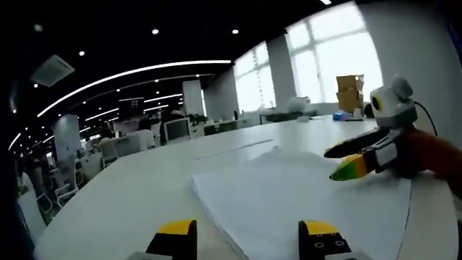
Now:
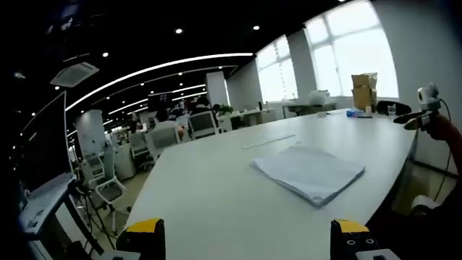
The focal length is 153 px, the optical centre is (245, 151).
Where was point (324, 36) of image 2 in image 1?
[305, 41]
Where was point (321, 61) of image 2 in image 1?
[301, 67]
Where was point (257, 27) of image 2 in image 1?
[236, 31]
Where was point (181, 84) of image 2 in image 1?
[157, 92]
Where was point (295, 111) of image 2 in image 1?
[272, 120]
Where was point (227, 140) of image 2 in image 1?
[183, 149]
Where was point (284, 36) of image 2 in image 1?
[263, 43]
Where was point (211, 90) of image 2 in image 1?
[187, 100]
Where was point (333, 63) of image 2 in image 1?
[314, 69]
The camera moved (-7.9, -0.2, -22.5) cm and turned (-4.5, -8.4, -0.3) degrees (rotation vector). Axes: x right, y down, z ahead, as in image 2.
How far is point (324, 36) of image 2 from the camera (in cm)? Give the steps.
Match in image 1: (305, 41)
Lens distortion: too large to triangulate
Estimated depth ≈ 204.0 cm
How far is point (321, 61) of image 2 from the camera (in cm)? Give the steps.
Match in image 1: (301, 67)
Lens distortion: too large to triangulate
Estimated depth ≈ 238.9 cm
